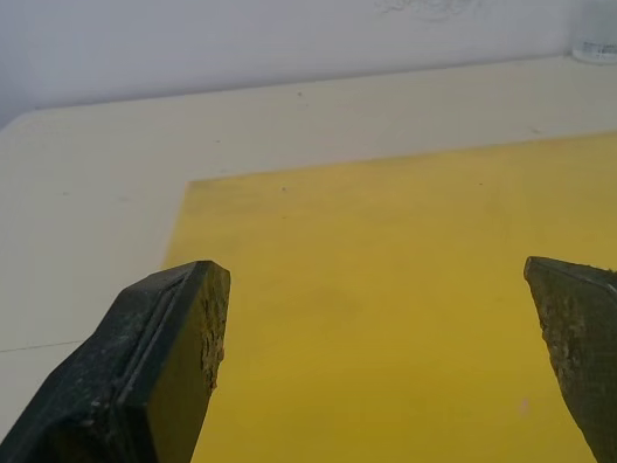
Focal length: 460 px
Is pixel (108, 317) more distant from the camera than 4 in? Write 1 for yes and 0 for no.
0
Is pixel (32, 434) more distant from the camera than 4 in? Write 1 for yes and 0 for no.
0
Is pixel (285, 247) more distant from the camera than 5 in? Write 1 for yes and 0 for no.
1
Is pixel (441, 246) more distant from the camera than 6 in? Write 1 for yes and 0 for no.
1
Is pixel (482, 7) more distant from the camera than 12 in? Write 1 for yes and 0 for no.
1
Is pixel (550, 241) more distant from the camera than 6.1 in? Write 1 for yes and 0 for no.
1
